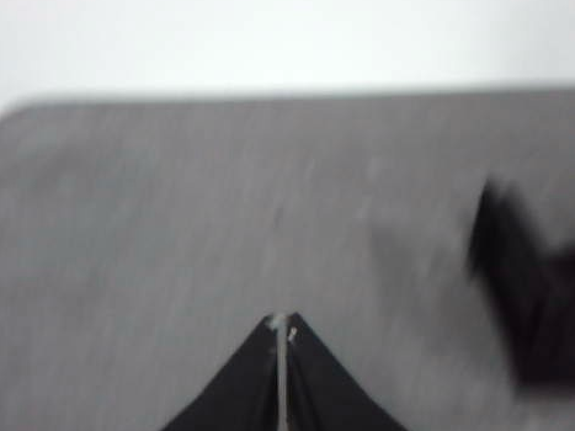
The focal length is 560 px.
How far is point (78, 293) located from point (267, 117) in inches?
12.96

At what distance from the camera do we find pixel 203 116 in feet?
2.215

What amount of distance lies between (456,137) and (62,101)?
49.8 centimetres

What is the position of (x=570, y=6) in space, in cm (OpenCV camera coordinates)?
(33.4, -24.7, 66.0)

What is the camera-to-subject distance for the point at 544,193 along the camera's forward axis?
0.509 metres

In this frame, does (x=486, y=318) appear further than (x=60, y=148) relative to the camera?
No

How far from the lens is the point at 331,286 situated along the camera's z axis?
0.420 m

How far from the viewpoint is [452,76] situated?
711mm

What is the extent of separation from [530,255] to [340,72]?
442 millimetres

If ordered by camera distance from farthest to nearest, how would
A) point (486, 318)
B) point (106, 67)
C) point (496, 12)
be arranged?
1. point (106, 67)
2. point (496, 12)
3. point (486, 318)

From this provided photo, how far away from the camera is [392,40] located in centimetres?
68.4

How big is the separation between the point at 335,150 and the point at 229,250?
0.626 ft

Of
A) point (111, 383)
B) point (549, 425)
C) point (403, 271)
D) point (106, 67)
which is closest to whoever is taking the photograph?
point (549, 425)

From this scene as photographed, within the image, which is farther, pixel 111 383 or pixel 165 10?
pixel 165 10

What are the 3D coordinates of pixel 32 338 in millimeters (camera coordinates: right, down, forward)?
(-177, 85, 391)

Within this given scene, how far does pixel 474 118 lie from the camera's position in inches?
25.19

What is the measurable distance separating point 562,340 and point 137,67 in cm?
58.2

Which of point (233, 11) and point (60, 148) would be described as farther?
point (233, 11)

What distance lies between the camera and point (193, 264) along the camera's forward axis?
0.448 m

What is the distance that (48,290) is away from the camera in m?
0.429

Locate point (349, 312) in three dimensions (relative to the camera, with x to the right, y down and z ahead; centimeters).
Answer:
(4.4, 6.8, 39.8)

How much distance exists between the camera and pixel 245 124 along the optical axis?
651mm

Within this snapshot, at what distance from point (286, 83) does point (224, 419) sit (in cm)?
66.5
